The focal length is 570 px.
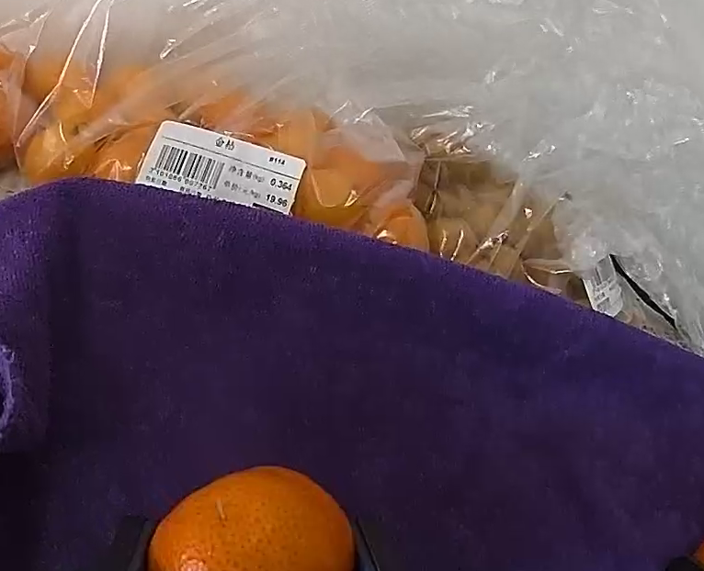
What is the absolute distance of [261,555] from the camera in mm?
89

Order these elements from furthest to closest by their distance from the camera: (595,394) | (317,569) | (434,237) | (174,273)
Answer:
(434,237)
(595,394)
(174,273)
(317,569)

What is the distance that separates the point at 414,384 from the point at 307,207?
0.242 ft

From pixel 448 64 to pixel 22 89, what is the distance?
18.4 cm

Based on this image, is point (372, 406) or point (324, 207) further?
point (324, 207)

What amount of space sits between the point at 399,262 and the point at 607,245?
0.401ft

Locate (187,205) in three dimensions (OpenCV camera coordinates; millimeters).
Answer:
(-48, -25, 163)

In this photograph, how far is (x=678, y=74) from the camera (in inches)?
10.54

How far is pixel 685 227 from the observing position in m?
0.309

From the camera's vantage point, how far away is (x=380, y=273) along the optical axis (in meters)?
0.181

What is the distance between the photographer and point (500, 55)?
0.254 m

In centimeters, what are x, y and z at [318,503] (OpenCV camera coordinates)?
(-0.6, 4.2, 10.3)

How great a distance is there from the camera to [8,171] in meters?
0.201

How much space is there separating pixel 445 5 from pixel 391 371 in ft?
0.547

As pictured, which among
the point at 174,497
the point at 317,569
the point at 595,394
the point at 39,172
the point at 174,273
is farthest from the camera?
the point at 595,394

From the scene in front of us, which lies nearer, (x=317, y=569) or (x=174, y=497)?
(x=317, y=569)

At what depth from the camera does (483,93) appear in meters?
0.262

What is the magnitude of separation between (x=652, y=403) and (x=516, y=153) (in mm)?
128

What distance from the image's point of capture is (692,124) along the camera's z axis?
257 millimetres

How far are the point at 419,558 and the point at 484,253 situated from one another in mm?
128

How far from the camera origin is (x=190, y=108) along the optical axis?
205mm

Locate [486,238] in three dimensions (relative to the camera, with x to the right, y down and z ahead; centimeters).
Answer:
(5.7, -2.1, 23.4)

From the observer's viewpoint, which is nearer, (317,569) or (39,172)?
(317,569)
